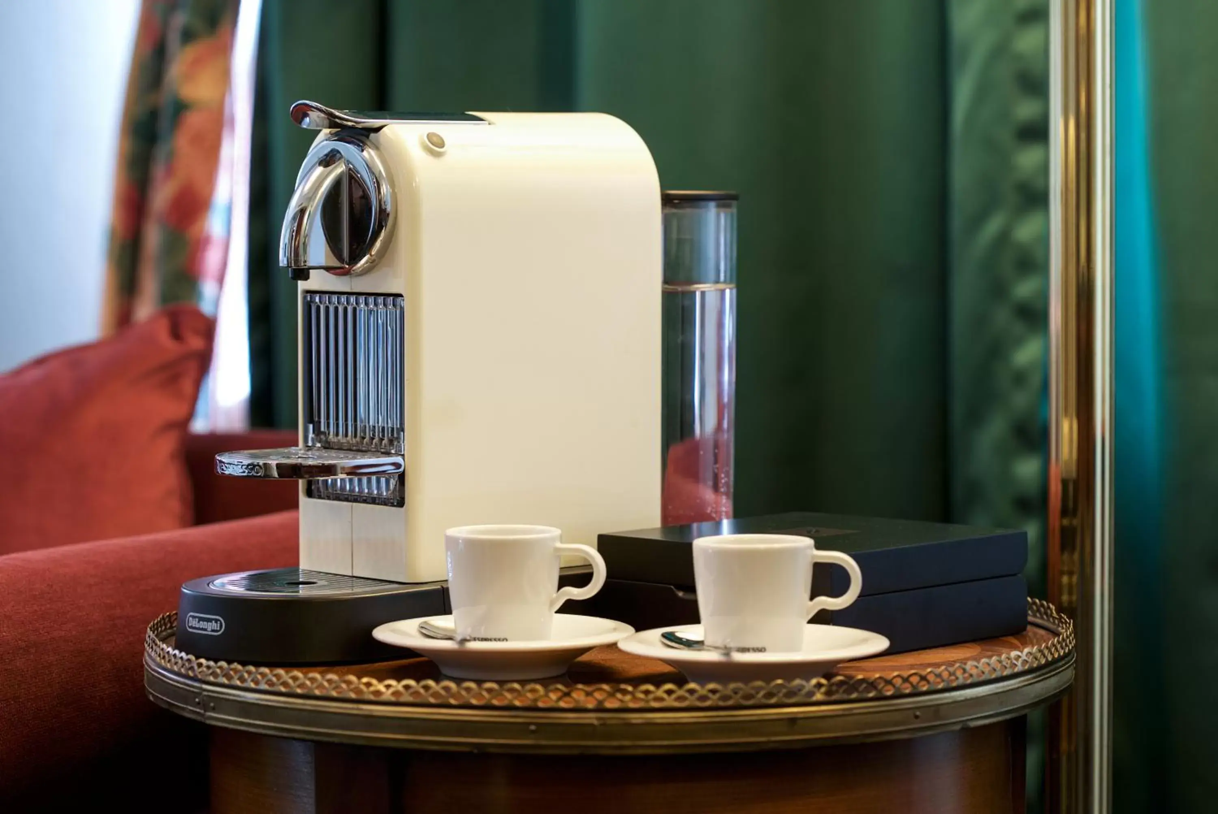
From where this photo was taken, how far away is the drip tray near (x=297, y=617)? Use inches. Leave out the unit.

48.1

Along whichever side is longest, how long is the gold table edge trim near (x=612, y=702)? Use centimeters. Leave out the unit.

44.4

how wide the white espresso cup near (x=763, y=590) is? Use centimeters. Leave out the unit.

5.9

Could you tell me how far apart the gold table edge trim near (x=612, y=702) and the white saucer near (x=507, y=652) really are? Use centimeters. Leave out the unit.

6.5

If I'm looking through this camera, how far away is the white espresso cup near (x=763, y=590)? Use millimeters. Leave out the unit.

1154

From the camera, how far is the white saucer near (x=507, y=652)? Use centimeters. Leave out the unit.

116.5

